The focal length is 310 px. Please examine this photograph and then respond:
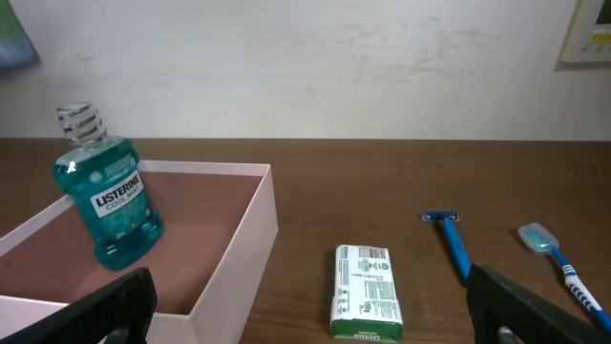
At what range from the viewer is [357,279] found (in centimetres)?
27.5

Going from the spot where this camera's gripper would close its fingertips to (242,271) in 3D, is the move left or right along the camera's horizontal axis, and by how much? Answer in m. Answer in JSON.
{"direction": "left", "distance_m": 0.050}

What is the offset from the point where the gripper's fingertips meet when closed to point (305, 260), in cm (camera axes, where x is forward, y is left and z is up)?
(24.4, -0.3, -6.3)

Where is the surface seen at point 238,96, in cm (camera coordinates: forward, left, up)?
(61.2, 12.8, 14.8)

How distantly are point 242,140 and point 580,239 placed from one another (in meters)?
0.547

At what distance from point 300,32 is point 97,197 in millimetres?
412

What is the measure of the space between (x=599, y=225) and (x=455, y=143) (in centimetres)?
25.6

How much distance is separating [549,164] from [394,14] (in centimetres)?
35.0

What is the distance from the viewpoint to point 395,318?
241mm

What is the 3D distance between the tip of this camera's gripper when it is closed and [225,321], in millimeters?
166

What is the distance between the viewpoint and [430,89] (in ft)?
1.836

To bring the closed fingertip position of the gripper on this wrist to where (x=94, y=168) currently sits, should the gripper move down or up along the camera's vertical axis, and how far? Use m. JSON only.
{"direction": "up", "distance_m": 0.037}

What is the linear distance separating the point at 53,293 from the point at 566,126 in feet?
2.597

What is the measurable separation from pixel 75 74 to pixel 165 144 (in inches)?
9.17

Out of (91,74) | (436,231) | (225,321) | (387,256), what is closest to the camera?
(225,321)

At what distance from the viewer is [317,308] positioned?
284 mm

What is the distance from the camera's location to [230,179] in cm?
35.2

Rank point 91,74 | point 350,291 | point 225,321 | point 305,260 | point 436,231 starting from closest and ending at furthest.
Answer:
point 225,321 < point 350,291 < point 305,260 < point 436,231 < point 91,74

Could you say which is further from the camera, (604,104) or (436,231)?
(604,104)

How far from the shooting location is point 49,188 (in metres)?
0.502

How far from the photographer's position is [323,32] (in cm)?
53.7

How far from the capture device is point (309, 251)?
350 mm

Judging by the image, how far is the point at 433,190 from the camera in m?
0.448

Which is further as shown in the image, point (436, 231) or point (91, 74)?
point (91, 74)

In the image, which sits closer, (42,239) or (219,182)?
(42,239)

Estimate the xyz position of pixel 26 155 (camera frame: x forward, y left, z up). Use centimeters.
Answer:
(63.3, 57.0, 3.2)

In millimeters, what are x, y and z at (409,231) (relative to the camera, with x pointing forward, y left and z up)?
(370, -127, -73)
